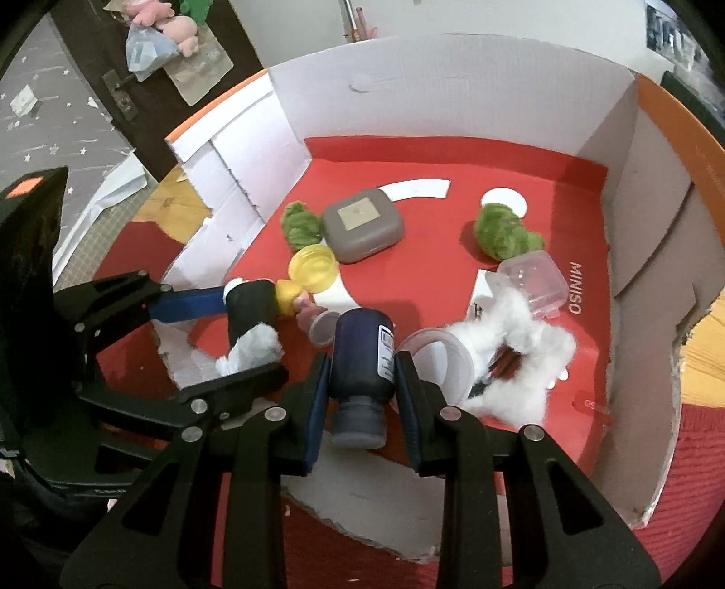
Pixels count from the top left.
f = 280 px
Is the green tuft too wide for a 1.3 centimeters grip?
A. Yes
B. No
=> A.
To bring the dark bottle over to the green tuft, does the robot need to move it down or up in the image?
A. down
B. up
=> B.
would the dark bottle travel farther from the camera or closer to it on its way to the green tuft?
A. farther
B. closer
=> A.
